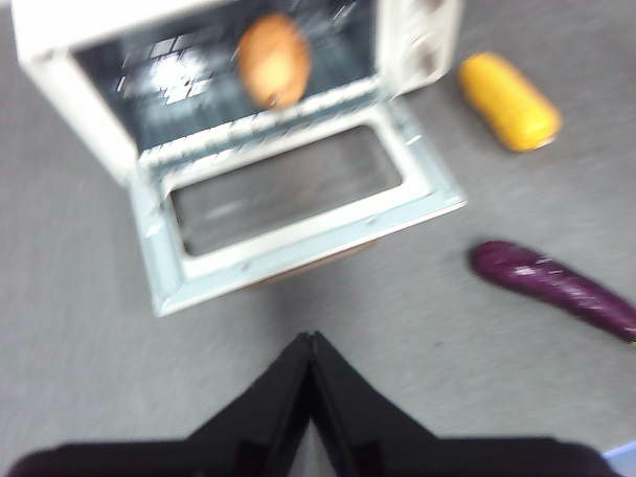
Q1. How far off are the gripper fingertips from the potato at column 274, row 57?
(a) 35.3 centimeters
(b) 17.3 centimeters
(c) 8.5 centimeters
(d) 72.2 centimeters
A1. (a)

Q2. Distance the end effector must still advance to come level with the long purple eggplant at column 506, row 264?
(a) 9.0 centimeters
(b) 28.2 centimeters
(c) 50.0 centimeters
(d) 15.9 centimeters
A2. (b)

Q3. to reach the long purple eggplant do the jaws go right?
(a) No
(b) Yes
A3. (b)

